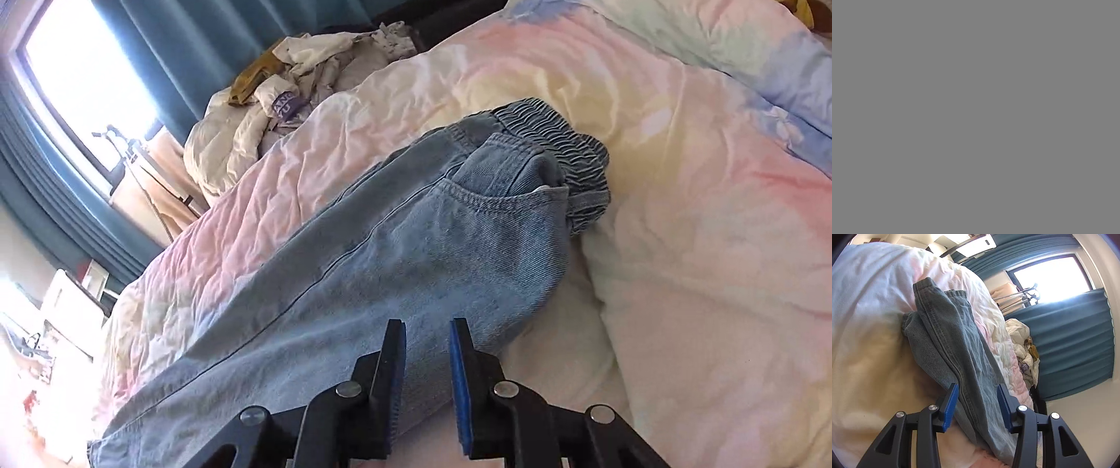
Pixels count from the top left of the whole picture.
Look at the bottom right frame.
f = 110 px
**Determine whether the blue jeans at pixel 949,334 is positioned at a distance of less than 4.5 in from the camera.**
No

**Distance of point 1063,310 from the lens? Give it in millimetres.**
~1147 mm

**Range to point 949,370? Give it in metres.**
~0.145 m

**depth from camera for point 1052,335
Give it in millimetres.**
~1353 mm

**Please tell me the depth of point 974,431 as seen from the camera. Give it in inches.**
~6.5 in

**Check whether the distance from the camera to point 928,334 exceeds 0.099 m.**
Yes

